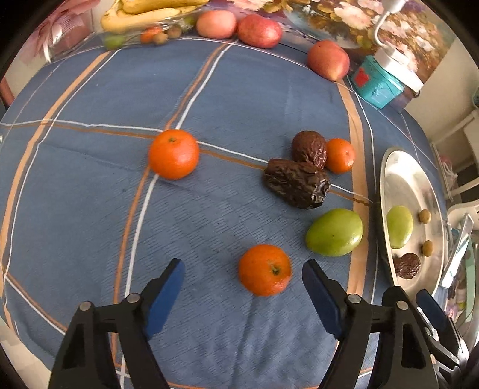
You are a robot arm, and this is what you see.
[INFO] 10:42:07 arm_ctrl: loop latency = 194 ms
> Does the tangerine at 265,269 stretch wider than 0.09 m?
no
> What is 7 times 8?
7 times 8 is 56.
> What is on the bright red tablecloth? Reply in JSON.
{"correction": "The tablecloth is dark blue-grey, not red", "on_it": "several fruits and a plate"}
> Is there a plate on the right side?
Yes, there is a white plate on the right side.
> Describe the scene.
A table with a striped blue-grey cloth holds scattered fruit, including orange and green ones, with a white plate on the right. Bananas and reddish fruits sit toward the far edge. Black gripper fingers reach in from the bottom of the view.
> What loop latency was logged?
194 ms
